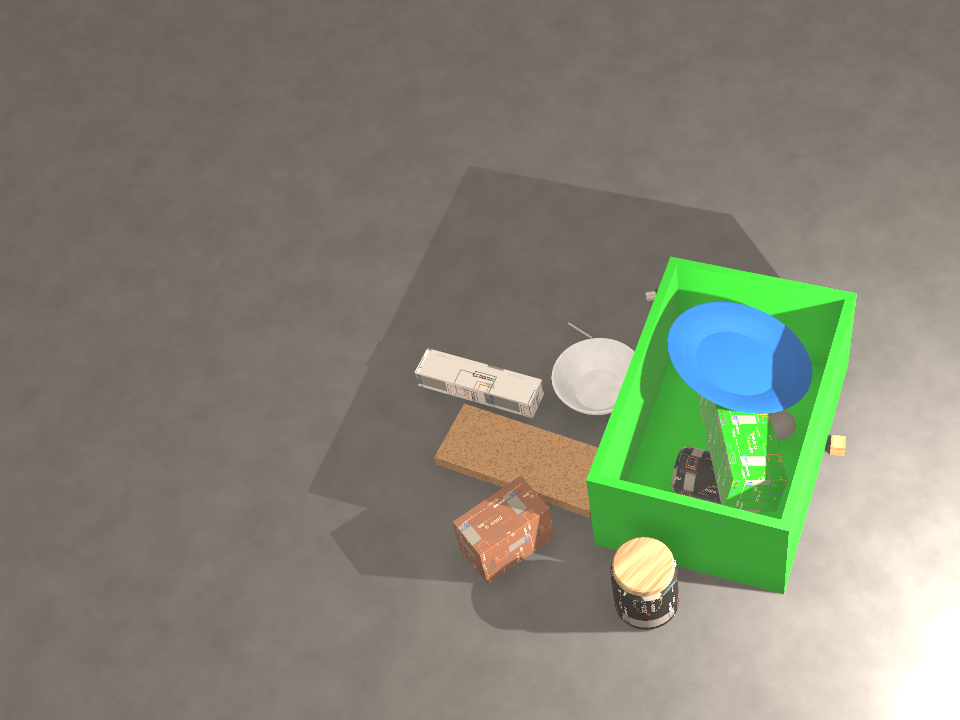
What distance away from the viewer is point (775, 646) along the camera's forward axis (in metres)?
1.873

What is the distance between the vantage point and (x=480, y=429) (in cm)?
210.1

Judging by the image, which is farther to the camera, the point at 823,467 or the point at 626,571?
the point at 823,467

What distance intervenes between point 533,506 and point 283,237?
2.363 feet

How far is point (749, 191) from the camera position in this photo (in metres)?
2.325

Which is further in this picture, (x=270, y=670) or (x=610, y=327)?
(x=610, y=327)

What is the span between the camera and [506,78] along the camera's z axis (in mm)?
2550

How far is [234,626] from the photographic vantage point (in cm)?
199.2

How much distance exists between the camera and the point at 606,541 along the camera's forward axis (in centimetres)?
197.3

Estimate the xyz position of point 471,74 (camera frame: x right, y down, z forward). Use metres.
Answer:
(-0.015, -0.502, 2.567)

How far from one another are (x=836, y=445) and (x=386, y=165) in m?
0.909

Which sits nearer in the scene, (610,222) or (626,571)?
(626,571)

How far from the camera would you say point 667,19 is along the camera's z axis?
258.3cm

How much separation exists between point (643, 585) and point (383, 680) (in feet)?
1.214

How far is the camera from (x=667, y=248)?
2.279 meters

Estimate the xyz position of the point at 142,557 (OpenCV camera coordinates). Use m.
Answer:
(-0.480, 0.281, 2.076)

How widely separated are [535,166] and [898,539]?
87.1 cm
